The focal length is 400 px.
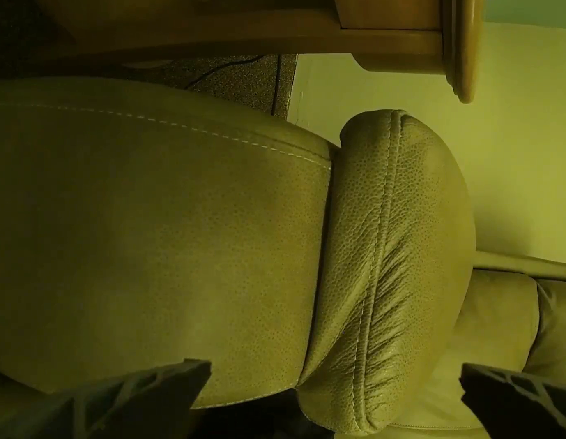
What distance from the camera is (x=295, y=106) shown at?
138.6 cm

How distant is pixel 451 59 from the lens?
14.16 inches

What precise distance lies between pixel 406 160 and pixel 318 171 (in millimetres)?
44

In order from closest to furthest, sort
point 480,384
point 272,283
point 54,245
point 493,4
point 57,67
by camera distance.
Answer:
1. point 480,384
2. point 54,245
3. point 272,283
4. point 57,67
5. point 493,4

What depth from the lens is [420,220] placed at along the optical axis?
199 mm

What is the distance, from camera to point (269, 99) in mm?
1269

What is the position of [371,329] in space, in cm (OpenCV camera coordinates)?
(4.4, 5.6, 19.7)

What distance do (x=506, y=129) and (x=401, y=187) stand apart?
1.122 meters

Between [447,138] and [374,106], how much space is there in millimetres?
260

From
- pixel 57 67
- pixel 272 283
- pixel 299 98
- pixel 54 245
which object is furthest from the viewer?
pixel 299 98

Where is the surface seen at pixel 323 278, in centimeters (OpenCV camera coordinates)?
(2.0, 3.0, 20.2)

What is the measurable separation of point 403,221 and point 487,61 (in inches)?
48.12

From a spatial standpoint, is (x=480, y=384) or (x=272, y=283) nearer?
(x=480, y=384)

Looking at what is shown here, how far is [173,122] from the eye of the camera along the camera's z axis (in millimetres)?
164

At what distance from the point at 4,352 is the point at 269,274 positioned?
0.401 feet

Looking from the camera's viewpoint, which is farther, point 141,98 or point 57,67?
point 57,67

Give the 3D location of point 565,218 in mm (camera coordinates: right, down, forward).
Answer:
(797, -14, 1016)

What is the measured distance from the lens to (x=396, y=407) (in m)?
0.208

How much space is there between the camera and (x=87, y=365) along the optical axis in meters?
0.161

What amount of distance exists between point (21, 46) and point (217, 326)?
0.613 meters

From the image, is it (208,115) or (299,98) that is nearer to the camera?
(208,115)

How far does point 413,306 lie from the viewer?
0.653ft

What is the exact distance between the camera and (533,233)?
104.5cm
